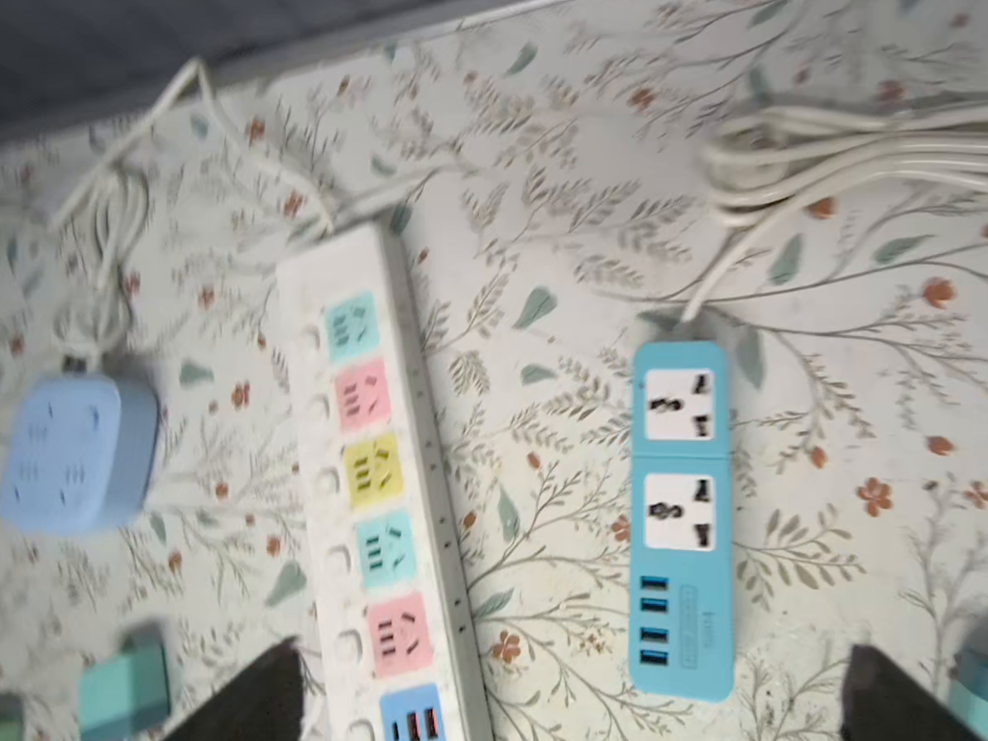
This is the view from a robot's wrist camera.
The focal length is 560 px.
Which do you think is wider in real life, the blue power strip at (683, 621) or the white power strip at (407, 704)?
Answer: white power strip
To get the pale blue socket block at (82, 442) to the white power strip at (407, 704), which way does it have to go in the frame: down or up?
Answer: down
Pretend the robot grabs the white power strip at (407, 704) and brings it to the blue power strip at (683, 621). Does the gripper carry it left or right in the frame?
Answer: right
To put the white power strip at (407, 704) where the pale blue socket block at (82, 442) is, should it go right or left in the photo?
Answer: left
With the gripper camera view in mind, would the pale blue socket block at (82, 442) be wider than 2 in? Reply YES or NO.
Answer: YES
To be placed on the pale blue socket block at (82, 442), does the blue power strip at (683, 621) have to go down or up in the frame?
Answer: up
